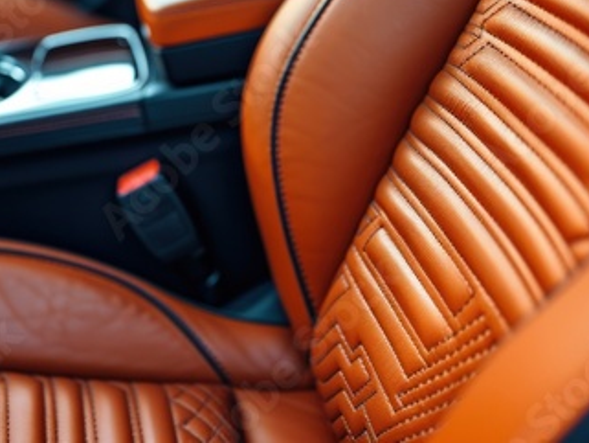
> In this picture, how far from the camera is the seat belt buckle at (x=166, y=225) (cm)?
approximately 104.1 cm
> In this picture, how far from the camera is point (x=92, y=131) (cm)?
approximately 102.9 cm
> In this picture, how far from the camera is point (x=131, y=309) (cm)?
approximately 98.9 cm
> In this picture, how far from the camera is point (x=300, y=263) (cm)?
approximately 94.6 cm
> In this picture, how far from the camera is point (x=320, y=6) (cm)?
approximately 91.8 cm
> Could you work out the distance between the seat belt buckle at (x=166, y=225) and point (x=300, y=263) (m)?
approximately 0.132 m
